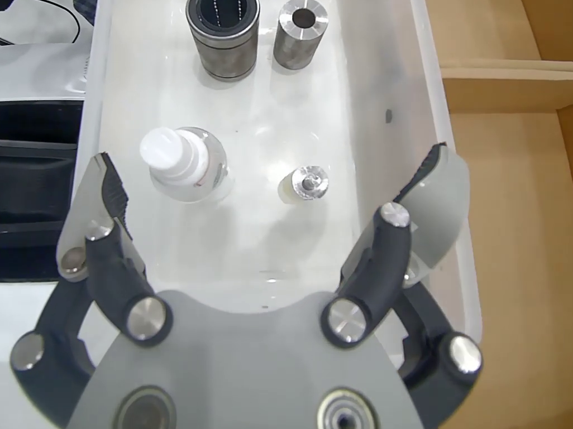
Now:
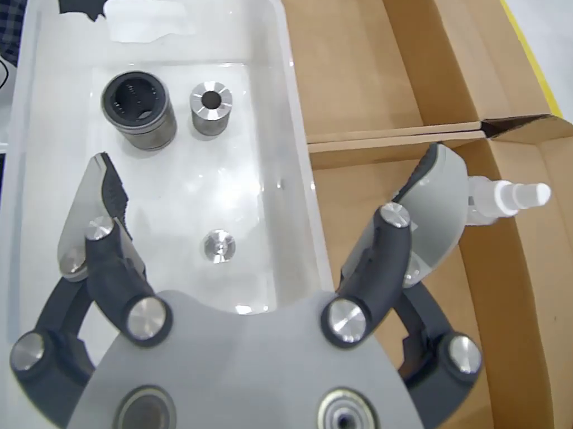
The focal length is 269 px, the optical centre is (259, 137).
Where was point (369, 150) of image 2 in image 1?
[496, 86]
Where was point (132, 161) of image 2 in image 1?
[207, 92]
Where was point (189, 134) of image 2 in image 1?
[269, 67]
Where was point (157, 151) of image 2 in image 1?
[235, 82]
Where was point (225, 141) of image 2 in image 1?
[310, 76]
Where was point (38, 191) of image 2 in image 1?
[120, 100]
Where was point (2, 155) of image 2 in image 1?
[77, 102]
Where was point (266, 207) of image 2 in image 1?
[354, 153]
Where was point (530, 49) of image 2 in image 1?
out of view
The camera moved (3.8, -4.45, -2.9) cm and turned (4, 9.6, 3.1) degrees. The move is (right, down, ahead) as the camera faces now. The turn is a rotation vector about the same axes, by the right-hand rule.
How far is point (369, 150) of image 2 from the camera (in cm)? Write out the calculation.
Same point in image 1: (496, 86)
Lens distortion: too large to triangulate
Depth ≈ 24.6 cm
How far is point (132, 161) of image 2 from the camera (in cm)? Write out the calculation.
Same point in image 1: (207, 92)
Lens distortion: small
With the camera's turn undone = (207, 92) rotated by (-4, -9.6, -3.1) degrees = (157, 114)
Parallax in y = 114 - 161 = -47 px
Pixels from centre = 114 - 137 = -23 px
Depth = (focal length × move down - pixels from centre × move ahead) / parallax = (269 × (-4.45) - (-23) × (-2.9)) / (-47) = (-1197.05 - 66.7) / (-47) = -1263.75 / (-47) = 26.9 cm
